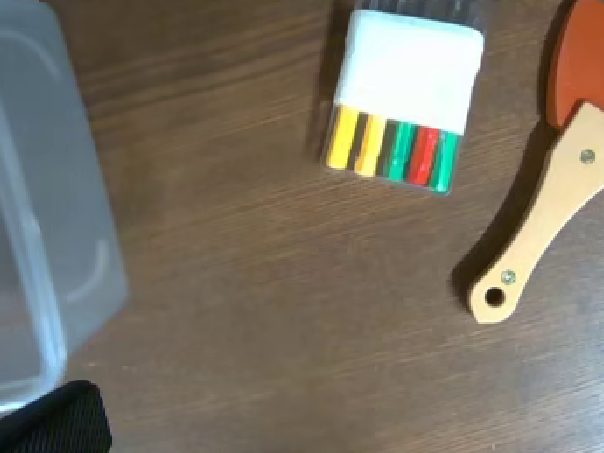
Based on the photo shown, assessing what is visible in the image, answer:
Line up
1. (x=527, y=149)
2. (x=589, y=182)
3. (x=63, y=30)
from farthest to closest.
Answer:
(x=63, y=30) > (x=527, y=149) > (x=589, y=182)

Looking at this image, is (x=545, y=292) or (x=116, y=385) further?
(x=116, y=385)

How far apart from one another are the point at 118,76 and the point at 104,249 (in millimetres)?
103

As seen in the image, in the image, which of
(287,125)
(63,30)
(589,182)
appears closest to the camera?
(589,182)

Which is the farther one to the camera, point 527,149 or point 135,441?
point 135,441

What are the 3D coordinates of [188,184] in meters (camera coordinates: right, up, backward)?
(-0.065, 0.025, -0.343)

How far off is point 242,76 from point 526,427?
0.849 feet

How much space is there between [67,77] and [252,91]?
0.107 metres

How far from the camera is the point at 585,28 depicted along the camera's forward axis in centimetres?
28.6

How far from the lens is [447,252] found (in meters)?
0.316

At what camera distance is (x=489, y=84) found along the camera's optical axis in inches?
12.06

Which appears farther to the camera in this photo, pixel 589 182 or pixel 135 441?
pixel 135 441

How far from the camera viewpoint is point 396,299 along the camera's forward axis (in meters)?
0.323

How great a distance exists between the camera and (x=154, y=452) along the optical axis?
0.357m

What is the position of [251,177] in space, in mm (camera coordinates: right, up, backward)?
(-28, 29, -336)

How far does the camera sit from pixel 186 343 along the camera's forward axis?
1.145 feet

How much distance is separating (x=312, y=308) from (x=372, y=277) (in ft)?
0.129

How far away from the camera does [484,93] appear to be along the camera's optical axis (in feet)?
1.008

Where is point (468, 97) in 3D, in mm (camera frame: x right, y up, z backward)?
(88, 68, -288)

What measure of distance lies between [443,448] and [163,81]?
0.881 feet

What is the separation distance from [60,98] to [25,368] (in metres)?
0.165

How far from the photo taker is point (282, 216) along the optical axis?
0.333 metres

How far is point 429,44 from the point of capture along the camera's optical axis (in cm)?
28.6
